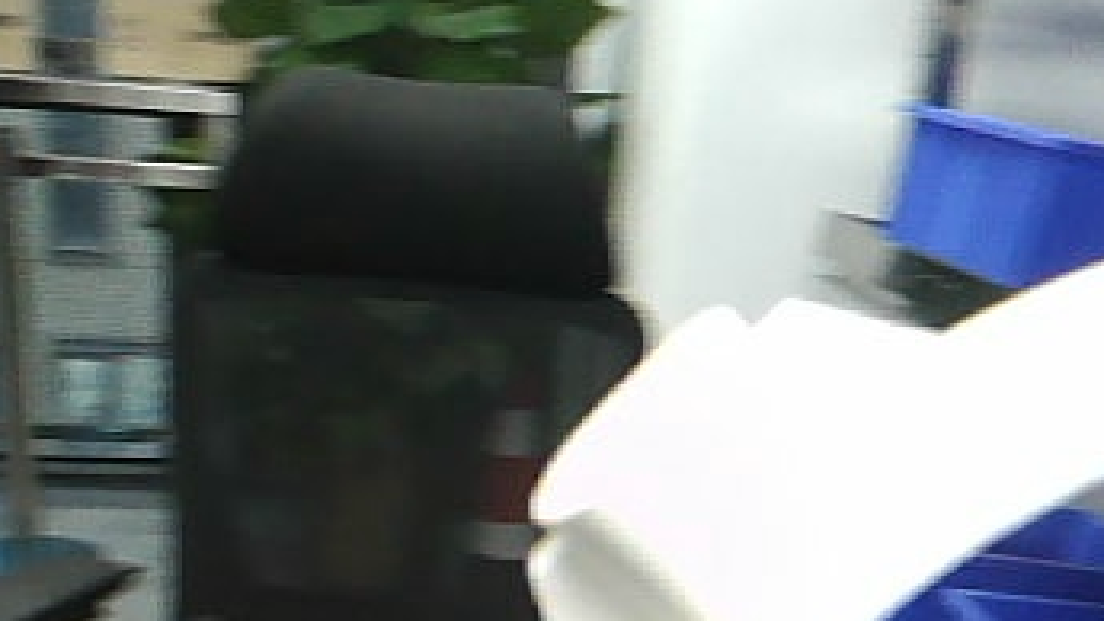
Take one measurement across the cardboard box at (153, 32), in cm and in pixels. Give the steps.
Actual size ≈ 21.4 cm
Edge pixels: (104, 30), (226, 36)
Apparent size = sqrt((226 - 104)^2 + (36 - 30)^2) = 122 px
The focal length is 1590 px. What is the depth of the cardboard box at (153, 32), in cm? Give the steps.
Depth = focal length * actual size / apparent size = 1590 * 21.4 / 122 = 278.9 cm
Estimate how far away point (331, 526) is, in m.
1.663
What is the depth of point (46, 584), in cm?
143.4
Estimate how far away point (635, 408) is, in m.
0.108
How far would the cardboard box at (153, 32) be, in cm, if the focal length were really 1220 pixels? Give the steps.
Depth = focal length * actual size / apparent size = 1220 * 21.4 / 122 = 214.0 cm
